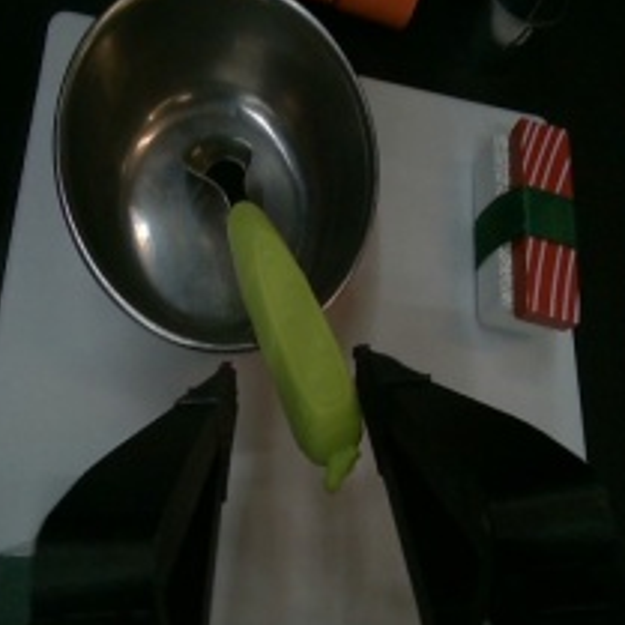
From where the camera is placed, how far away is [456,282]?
9.35 inches

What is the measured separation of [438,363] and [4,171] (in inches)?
8.13

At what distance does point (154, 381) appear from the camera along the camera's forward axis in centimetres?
19.3

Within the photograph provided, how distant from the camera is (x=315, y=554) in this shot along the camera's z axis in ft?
0.647

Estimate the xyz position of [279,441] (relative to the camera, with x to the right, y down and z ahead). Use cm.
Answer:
(-1.4, 4.2, 20.2)

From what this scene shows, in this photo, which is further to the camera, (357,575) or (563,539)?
(357,575)

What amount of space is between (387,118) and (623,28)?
18.0 cm

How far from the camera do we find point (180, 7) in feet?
0.612

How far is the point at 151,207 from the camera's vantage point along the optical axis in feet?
0.659

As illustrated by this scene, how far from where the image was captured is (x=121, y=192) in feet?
0.637

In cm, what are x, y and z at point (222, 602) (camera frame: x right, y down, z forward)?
(-3.6, 8.7, 18.5)

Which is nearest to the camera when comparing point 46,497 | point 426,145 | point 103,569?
point 103,569

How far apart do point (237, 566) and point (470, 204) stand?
0.175 m

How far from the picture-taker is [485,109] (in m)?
0.264

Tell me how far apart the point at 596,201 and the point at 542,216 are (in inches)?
3.16

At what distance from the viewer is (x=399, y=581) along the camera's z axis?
0.204 meters

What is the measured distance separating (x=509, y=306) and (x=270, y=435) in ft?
0.381

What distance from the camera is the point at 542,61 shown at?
0.283 meters

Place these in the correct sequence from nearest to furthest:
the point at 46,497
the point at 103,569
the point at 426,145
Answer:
the point at 103,569, the point at 46,497, the point at 426,145

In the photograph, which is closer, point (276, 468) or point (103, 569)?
point (103, 569)

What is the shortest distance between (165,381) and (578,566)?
158 millimetres

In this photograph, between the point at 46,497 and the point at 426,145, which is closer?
the point at 46,497

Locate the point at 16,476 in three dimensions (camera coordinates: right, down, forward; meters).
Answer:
(-0.114, 0.048, 0.174)
